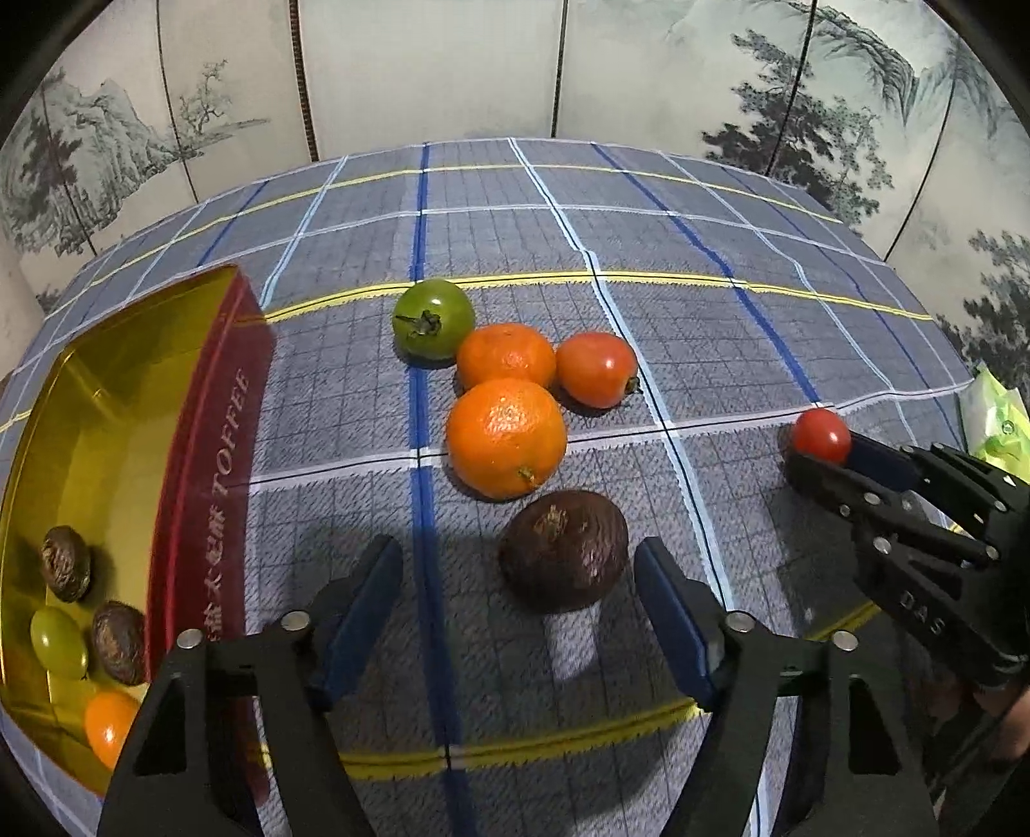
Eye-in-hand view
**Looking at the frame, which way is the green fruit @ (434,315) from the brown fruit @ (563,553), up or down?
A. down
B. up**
B.

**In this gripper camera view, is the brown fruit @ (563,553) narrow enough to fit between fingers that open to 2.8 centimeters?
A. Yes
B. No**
B.

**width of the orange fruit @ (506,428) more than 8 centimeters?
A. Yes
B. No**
B.

